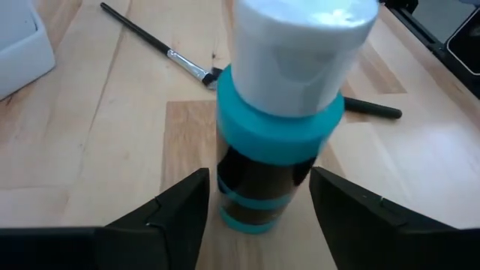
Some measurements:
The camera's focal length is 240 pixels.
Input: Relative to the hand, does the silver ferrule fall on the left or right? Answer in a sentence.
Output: With respect to the fingers, the silver ferrule is located on the left.
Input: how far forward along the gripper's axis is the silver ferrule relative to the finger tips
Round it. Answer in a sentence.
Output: In the pointing direction, the distance still to close between the jaws and the silver ferrule is 9 centimeters.
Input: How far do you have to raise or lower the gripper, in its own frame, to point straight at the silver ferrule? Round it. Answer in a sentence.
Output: In the gripper's frame, the silver ferrule sits relative to its pointing line, up or down, at 4 centimeters up.
